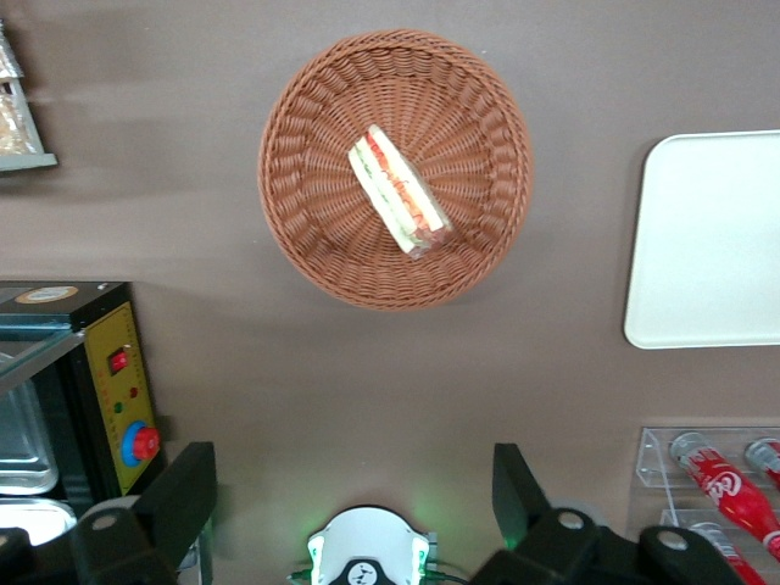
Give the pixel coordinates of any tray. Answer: (713, 237)
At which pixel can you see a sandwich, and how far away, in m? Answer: (400, 194), 0.46 meters
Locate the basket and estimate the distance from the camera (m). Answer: (305, 232), 0.55 meters
